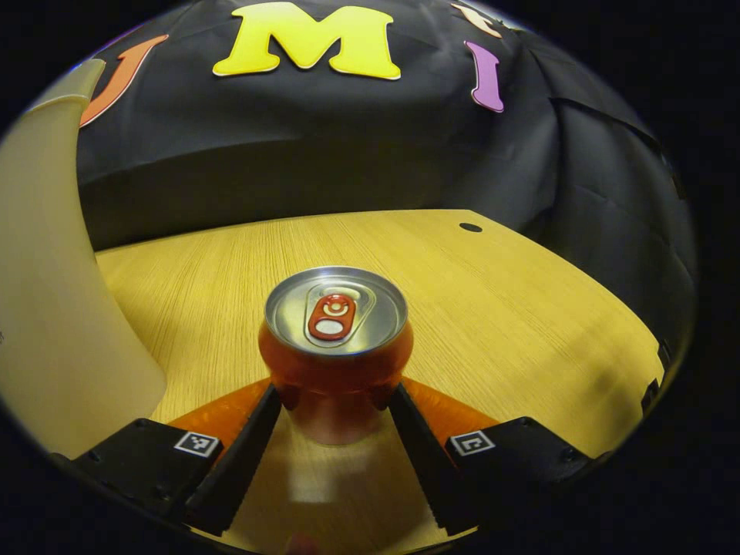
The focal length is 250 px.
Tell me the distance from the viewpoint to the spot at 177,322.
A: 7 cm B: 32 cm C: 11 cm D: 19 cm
D: 19 cm
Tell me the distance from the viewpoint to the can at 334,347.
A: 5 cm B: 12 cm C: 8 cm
C: 8 cm
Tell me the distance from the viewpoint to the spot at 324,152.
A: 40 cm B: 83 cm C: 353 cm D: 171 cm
A: 40 cm
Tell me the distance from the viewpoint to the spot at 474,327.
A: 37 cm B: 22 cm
B: 22 cm
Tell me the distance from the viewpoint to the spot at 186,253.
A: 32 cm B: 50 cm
A: 32 cm
